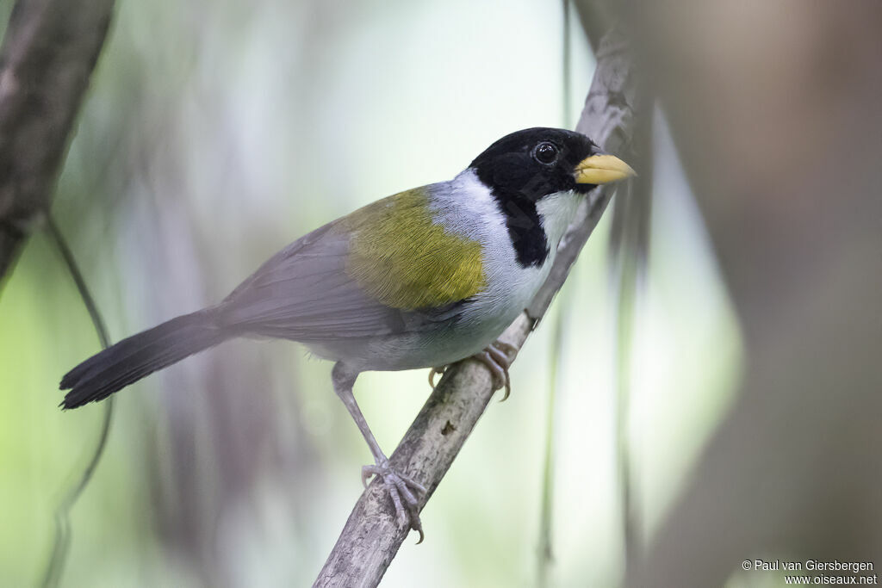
the bird observed depth	21.2 centimeters
depth reading for point [706, 64]	19.6 centimeters
point [527, 41] camera range	20.9 centimeters
point [744, 189] z distance from camera	19.9 centimeters
point [397, 306] z distance from camera	21.2 centimeters
